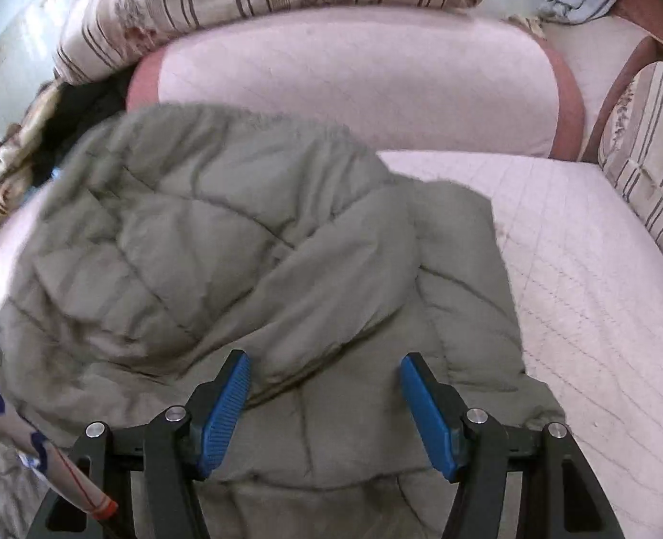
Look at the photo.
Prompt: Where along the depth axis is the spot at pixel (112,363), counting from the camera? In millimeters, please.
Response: ~109mm.

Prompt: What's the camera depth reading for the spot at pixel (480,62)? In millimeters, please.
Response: ~300mm.

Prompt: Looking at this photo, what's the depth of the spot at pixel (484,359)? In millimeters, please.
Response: ~135mm.

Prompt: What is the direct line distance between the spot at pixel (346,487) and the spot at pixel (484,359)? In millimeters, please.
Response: ~94mm.

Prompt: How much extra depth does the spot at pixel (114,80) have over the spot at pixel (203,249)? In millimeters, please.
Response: ~237mm.

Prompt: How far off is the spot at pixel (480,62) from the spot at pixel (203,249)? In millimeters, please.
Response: ~427mm.

